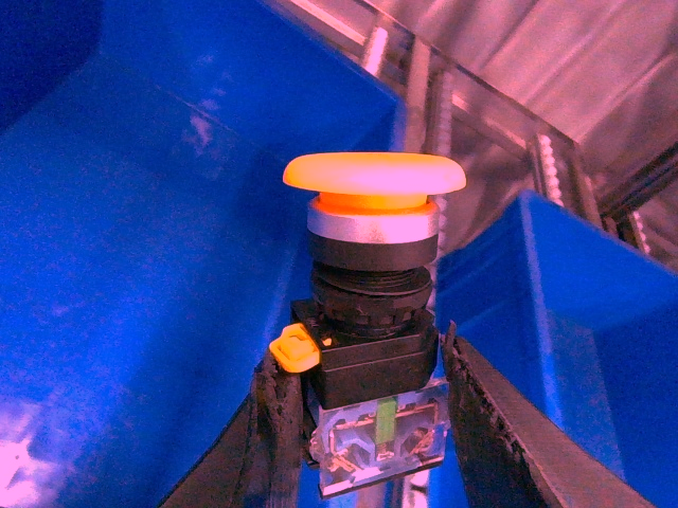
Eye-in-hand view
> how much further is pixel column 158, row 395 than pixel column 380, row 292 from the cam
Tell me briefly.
Roughly 24 cm farther from the camera.
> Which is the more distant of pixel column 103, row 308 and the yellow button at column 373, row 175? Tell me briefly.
Pixel column 103, row 308, by depth.
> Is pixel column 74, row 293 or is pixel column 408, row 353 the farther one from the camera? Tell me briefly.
Pixel column 74, row 293, I'd say.
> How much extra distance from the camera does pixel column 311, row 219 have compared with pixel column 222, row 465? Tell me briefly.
Close to 2 cm.
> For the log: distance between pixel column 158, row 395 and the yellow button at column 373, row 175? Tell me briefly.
roughly 31 cm
